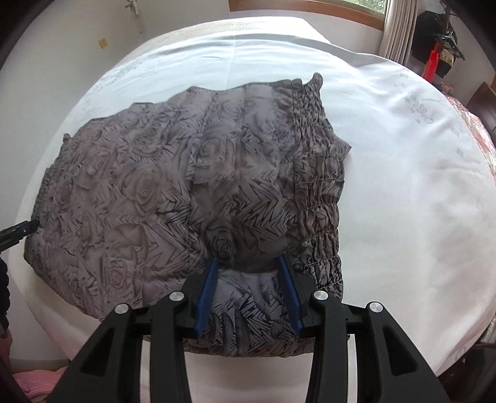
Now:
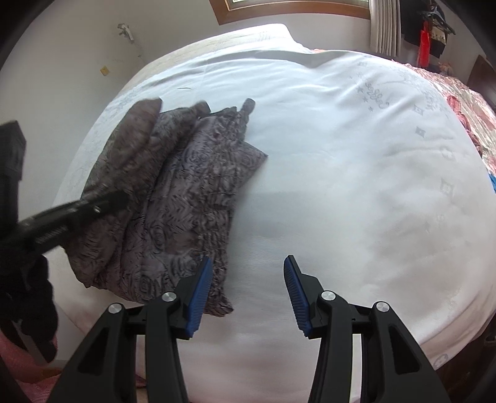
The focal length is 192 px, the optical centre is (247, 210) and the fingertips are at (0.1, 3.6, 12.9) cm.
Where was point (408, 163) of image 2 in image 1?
[454, 179]
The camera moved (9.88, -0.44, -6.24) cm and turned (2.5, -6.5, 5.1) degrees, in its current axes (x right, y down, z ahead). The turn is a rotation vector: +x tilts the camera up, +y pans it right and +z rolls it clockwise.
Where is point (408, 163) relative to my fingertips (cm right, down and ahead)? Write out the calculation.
In image 1: (454, 179)
Lens distortion: too large to triangulate
Depth ≈ 18.1 cm
Right of the camera ≈ 21.5 cm
Down from the camera ≈ -6.2 cm
From the fingertips = (right, down, depth) - fingertips = (21.5, -6.2, 18.1) - (0.1, 3.6, 12.9) = (21.4, -9.8, 5.2) cm
Between the fingers? no
